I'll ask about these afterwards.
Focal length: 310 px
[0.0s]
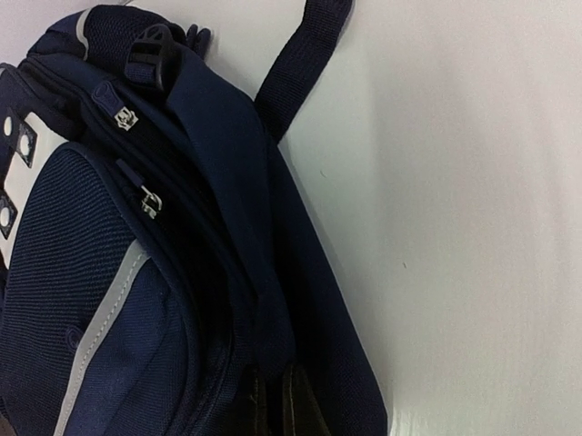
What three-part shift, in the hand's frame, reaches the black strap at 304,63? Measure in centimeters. right 1 cm; up 9 cm; forward 9 cm
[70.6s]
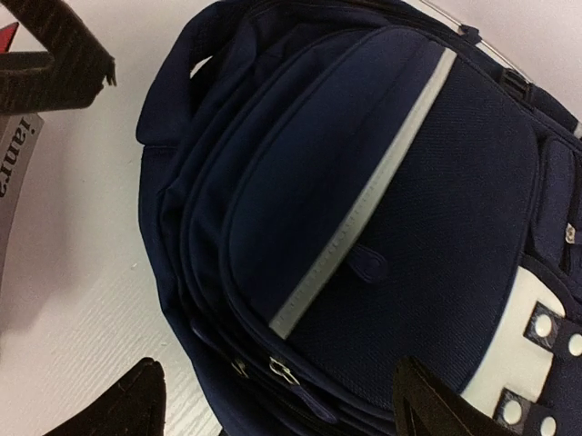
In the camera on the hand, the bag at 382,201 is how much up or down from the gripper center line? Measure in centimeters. up 3 cm
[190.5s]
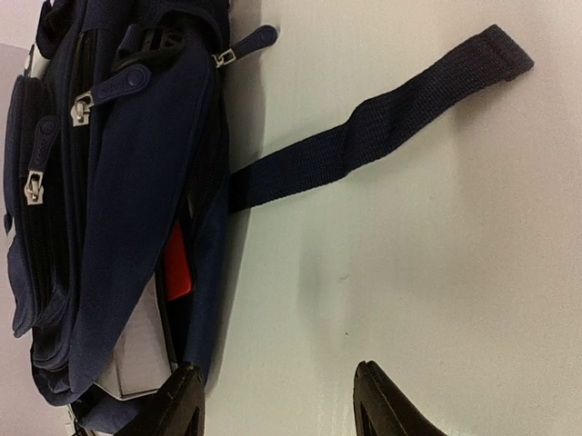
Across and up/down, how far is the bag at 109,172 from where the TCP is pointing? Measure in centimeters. left 8 cm; up 5 cm
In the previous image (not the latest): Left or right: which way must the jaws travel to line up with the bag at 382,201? right
